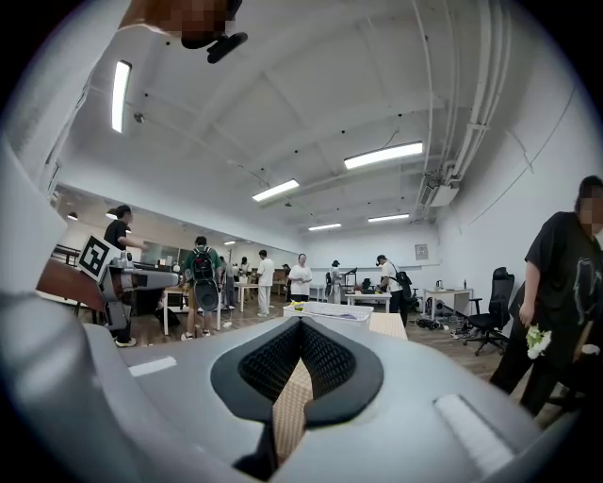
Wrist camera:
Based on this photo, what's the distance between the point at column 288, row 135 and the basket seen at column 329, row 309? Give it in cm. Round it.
Close to 297cm.
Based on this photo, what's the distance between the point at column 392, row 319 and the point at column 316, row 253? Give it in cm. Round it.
Close to 537cm.
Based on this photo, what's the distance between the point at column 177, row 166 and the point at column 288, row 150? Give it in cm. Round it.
Close to 307cm.
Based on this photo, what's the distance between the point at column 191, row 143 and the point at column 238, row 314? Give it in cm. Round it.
Close to 417cm.
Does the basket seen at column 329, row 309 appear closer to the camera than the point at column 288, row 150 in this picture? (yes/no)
yes
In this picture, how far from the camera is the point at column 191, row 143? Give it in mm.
I'd say 2293mm.
